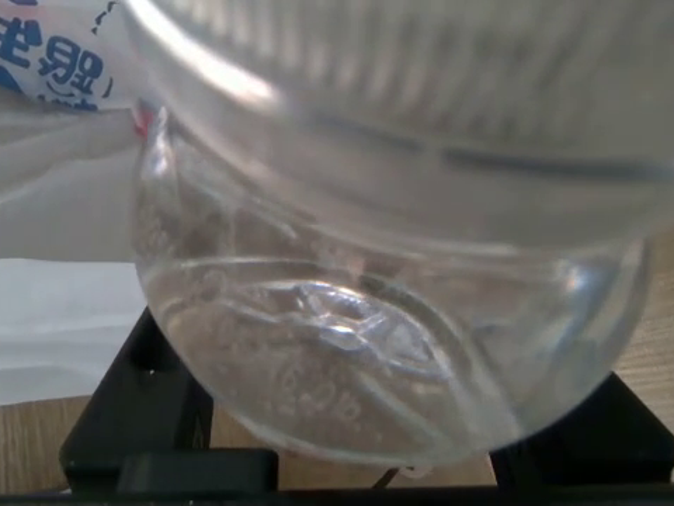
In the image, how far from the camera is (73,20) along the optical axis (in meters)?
0.234

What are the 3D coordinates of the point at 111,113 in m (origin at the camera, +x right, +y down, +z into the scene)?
(-0.130, -0.081, 0.252)

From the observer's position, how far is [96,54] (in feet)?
0.801

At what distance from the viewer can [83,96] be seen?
243mm

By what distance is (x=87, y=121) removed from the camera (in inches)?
9.44

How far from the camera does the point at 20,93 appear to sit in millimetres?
222

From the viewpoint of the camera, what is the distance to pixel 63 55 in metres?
0.232

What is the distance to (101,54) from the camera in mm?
246

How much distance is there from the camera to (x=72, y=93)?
0.239 m

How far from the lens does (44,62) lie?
0.226 meters
